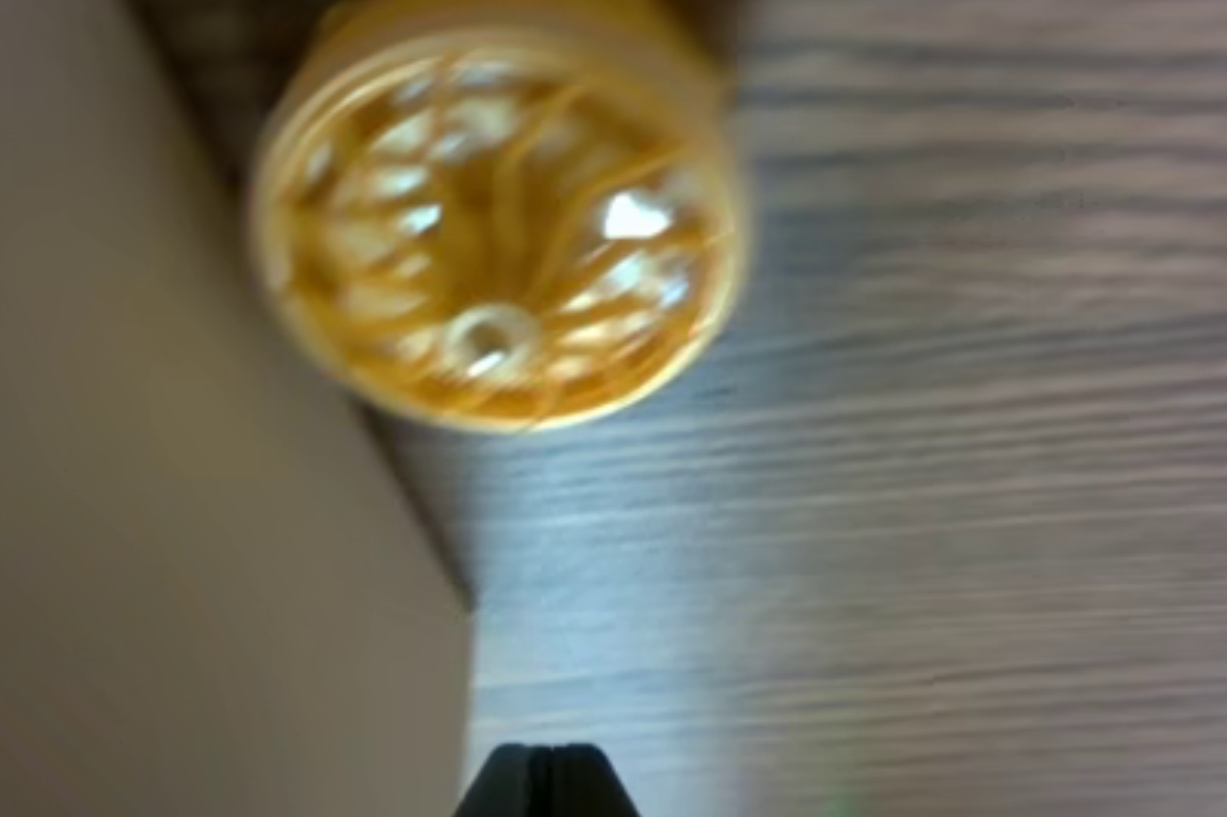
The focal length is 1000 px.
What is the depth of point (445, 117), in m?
0.091
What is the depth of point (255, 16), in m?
0.108
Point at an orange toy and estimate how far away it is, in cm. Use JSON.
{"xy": [497, 200], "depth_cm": 9.4}
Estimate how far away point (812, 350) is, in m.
0.140
